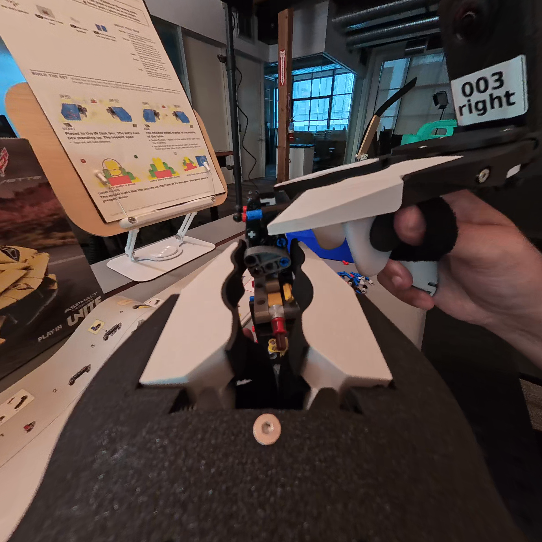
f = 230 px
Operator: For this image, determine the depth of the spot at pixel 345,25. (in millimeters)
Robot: 4404 mm
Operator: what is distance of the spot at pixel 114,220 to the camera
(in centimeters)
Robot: 39.7 cm
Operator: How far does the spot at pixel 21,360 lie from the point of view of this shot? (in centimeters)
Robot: 30.0 cm
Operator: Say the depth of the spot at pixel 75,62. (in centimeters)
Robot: 37.7 cm
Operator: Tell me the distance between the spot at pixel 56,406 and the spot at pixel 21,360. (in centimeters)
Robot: 10.8 cm
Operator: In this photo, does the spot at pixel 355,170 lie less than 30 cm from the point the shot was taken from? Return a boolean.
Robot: true
